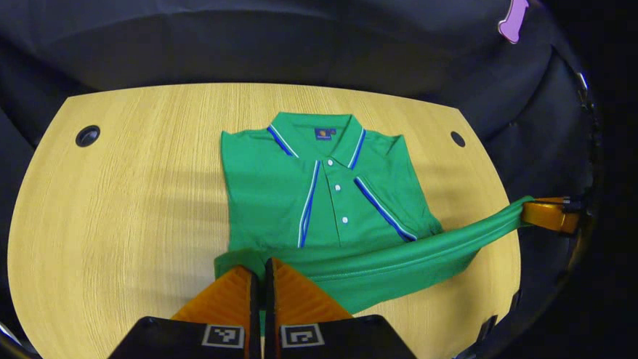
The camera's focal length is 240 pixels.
(1) I'd like the distance from the camera to the wooden table at [121, 224]. Measure in centimeters. Number only.
Solution: 23.3
(2) Given the spot at [322, 134] and the green polo shirt at [325, 195], return the one farther from the camera.
Solution: spot at [322, 134]
(3) Checking: how far is the spot at [407, 17] from my camera right now (centimeters)? Number only.
Solution: 34.6
